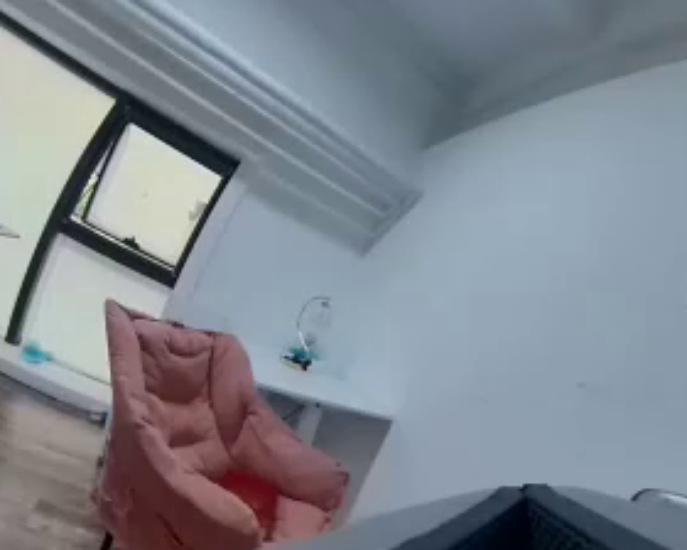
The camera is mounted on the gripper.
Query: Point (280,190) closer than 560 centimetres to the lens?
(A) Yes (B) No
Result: (A) Yes
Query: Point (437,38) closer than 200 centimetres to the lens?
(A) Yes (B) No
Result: (B) No
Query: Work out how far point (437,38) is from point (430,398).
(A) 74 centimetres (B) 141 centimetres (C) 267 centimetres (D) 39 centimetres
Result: (C) 267 centimetres
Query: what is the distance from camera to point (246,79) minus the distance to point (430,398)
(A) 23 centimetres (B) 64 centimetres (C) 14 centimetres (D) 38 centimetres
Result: (B) 64 centimetres
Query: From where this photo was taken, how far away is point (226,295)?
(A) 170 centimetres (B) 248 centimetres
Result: (B) 248 centimetres
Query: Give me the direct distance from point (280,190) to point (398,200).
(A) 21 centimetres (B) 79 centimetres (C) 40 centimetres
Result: (B) 79 centimetres
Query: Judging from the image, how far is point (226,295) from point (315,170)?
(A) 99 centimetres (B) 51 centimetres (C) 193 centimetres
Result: (A) 99 centimetres
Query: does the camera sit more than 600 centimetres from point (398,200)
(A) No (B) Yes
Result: (A) No
